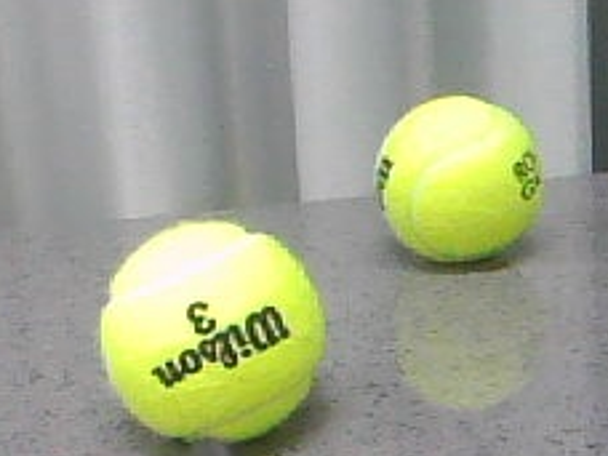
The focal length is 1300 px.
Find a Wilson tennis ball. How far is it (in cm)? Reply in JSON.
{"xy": [209, 332], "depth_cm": 37.0}
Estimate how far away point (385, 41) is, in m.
0.655
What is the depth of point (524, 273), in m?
0.523
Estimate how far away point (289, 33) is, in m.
0.655
